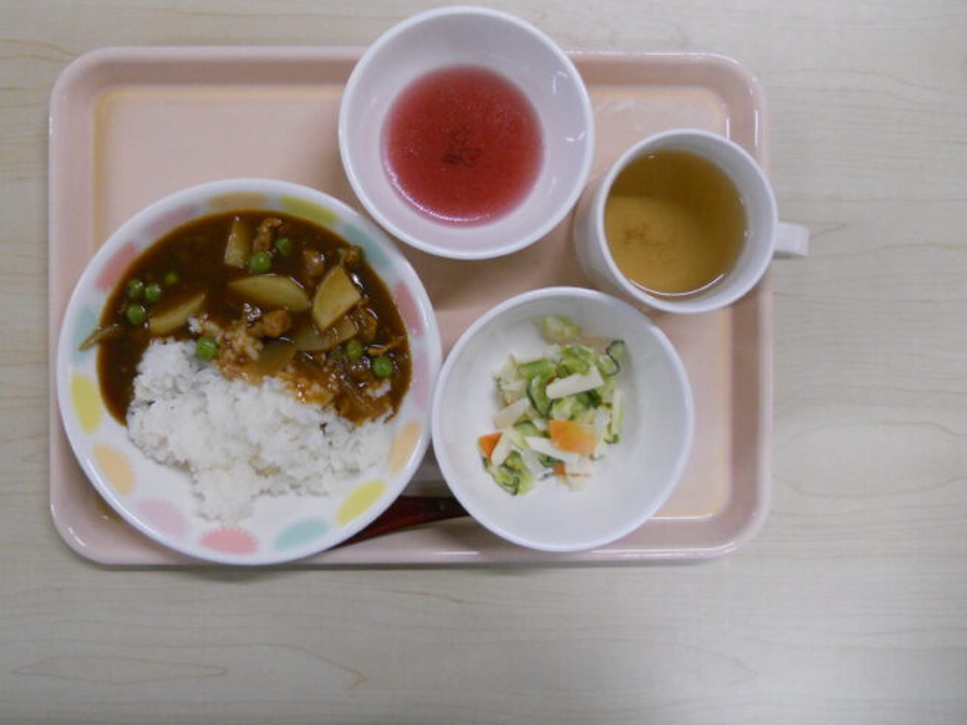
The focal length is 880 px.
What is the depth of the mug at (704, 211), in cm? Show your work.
Edges: (596, 285), (762, 167)
Actual size ≈ 9.7 cm
Size in pixels = √((762 − 596)² + (285 − 167)²) = 204 px
Depth = focal length × actual size / size in pixels = 880 × 9.7 / 204 = 41.8 cm
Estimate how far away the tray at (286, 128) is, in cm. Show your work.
Edges: (47, 306), (769, 306)
Actual size ≈ 36.5 cm
Size in pixels = 769 − 47 = 722 px
Depth = focal length × actual size / size in pixels = 880 × 36.5 / 722 = 44.5 cm
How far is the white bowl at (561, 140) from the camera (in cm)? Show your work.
Edges: (337, 133), (595, 133)
Actual size ≈ 12.6 cm
Size in pixels = 595 − 337 = 258 px
Depth = focal length × actual size / size in pixels = 880 × 12.6 / 258 = 43.0 cm
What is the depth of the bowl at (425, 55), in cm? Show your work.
Edges: (337, 133), (595, 133)
Actual size ≈ 12.6 cm
Size in pixels = 595 − 337 = 258 px
Depth = focal length × actual size / size in pixels = 880 × 12.6 / 258 = 43.0 cm
